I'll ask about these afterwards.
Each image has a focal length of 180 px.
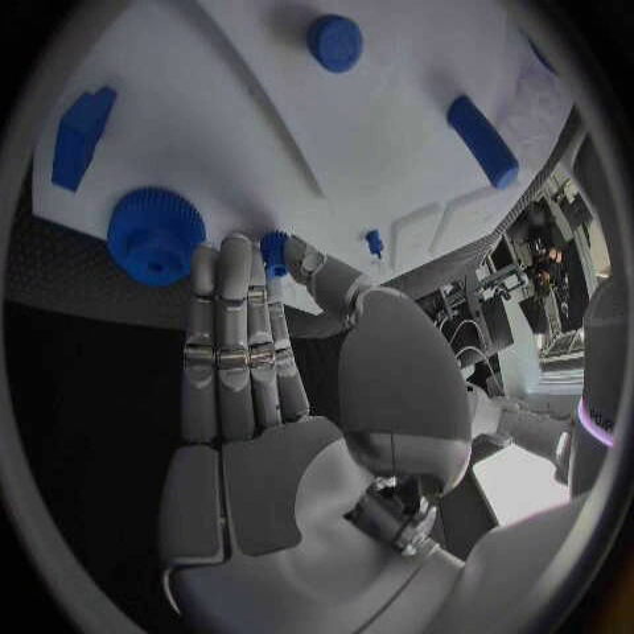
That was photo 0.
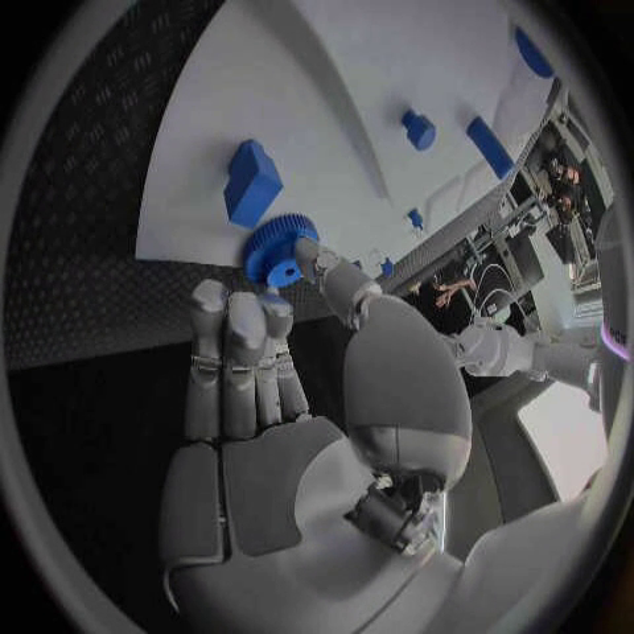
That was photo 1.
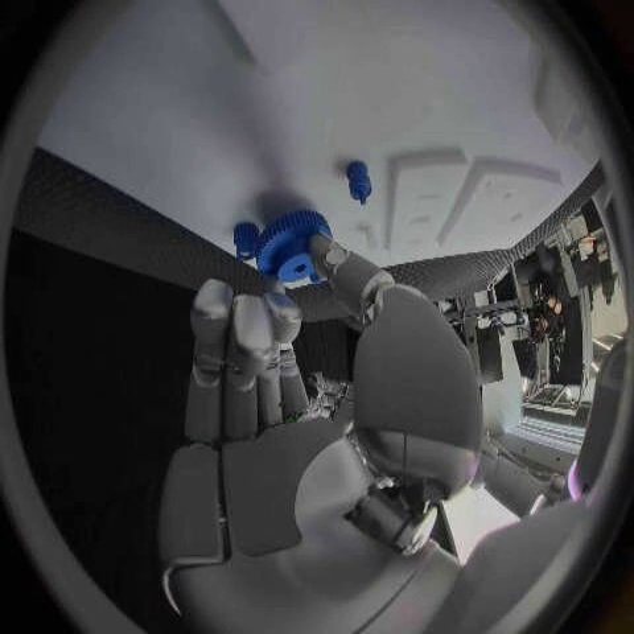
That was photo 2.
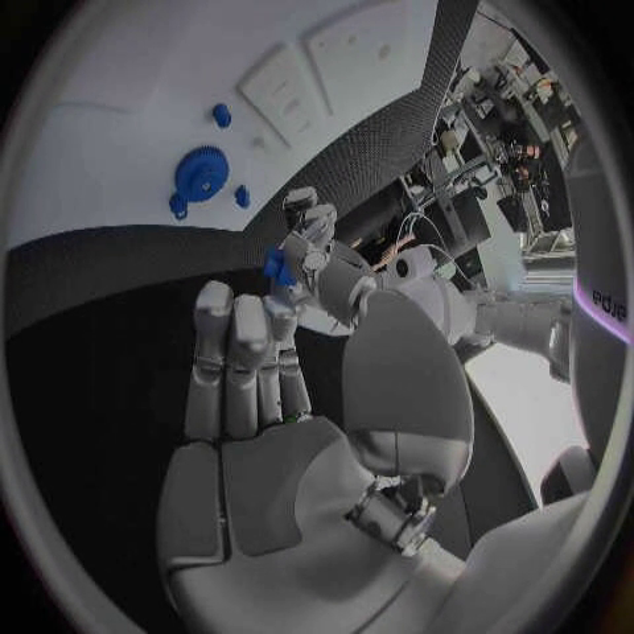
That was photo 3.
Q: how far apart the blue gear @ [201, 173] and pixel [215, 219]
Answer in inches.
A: 4.5
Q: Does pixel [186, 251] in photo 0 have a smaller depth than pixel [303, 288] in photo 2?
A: Yes
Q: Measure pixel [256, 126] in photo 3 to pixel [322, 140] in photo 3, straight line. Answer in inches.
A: 4.5
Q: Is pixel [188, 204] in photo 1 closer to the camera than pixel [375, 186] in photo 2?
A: Yes
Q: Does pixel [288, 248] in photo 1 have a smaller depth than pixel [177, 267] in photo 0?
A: No
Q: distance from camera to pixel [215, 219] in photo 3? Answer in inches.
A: 9.5
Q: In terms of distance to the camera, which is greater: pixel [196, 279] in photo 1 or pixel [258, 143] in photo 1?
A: pixel [196, 279] in photo 1
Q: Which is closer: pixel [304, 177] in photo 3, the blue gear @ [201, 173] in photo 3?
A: blue gear @ [201, 173] in photo 3
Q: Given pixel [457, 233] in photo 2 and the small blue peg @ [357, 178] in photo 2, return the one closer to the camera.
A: small blue peg @ [357, 178] in photo 2
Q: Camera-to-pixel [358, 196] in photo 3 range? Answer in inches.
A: 20.0
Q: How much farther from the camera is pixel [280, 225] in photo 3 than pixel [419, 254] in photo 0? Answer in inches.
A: 7.3
